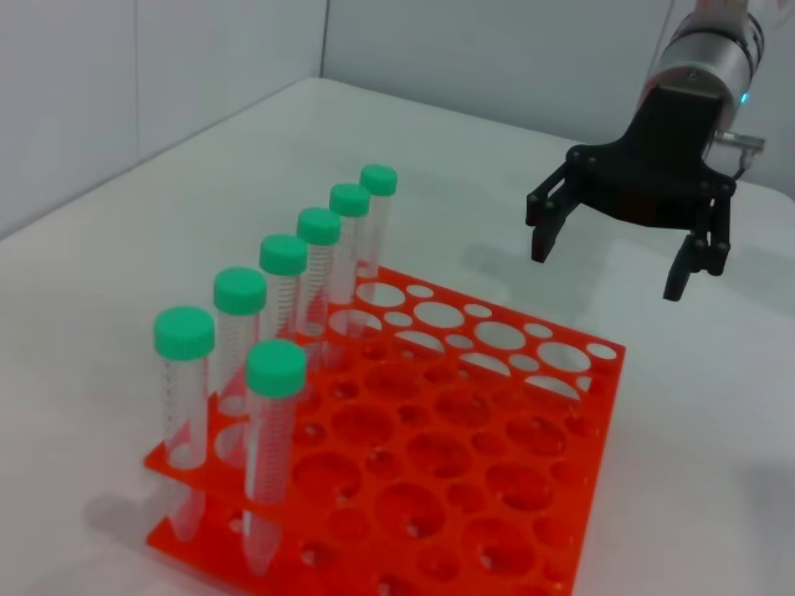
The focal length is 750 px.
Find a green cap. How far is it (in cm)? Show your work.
Pixel: (183, 328)
Endpoints: (154, 334), (214, 334)
Size in the image = 214 − 154 = 60 px
Actual size ≈ 2.0 cm
Depth = focal length × actual size ÷ size in the image = 750 × 2.0 ÷ 60 = 25.0 cm
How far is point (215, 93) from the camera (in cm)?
71.8
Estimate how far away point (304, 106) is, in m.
0.837
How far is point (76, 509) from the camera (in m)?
0.338
